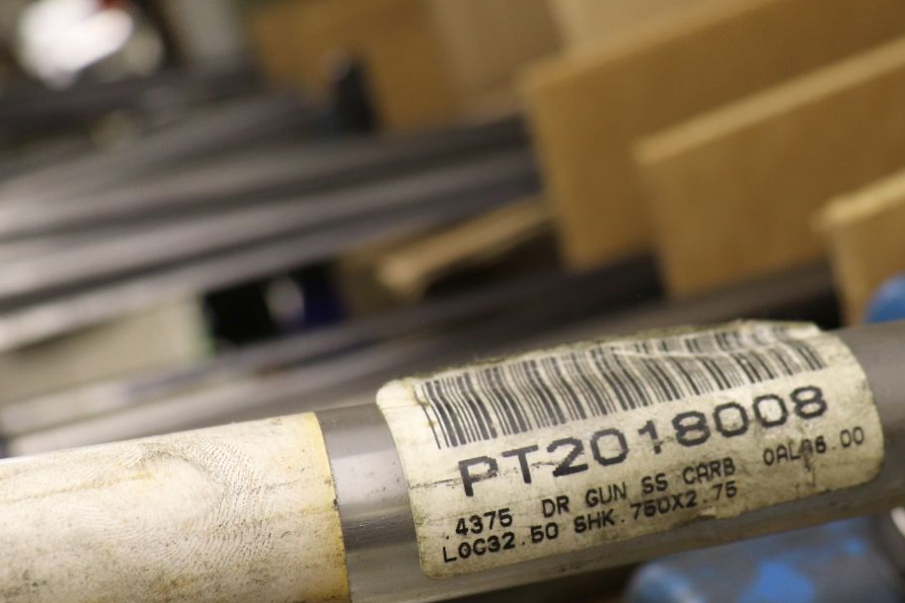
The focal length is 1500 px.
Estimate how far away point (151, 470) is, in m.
0.147
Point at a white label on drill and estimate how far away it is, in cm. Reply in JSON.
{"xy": [626, 437], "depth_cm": 15.6}
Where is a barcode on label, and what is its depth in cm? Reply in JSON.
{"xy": [606, 378], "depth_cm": 16.1}
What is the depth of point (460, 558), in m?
0.153
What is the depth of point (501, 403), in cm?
15.8
